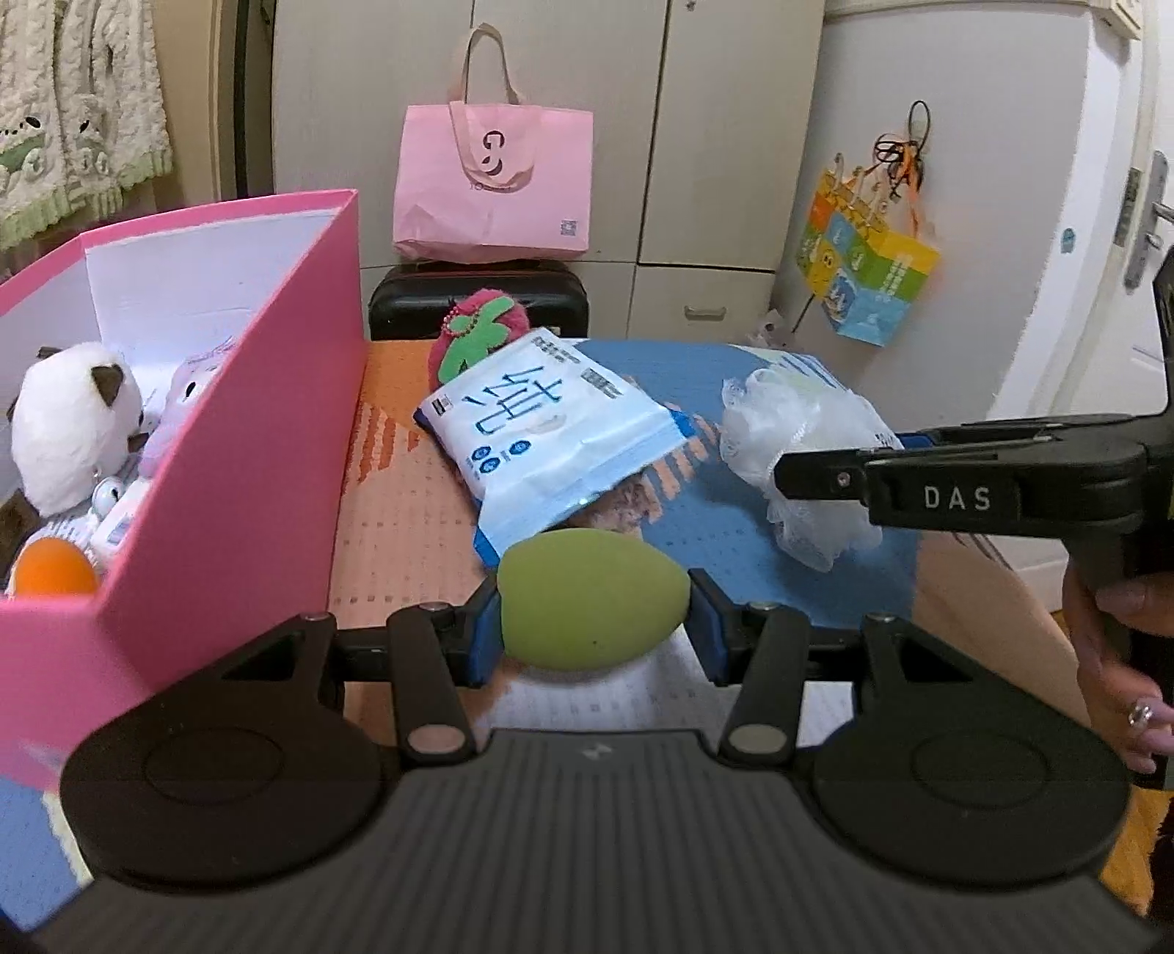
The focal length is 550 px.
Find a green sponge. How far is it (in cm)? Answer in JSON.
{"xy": [591, 595], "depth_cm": 13.2}
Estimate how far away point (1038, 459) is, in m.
0.10
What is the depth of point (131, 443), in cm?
19.9
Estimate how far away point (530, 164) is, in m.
0.79
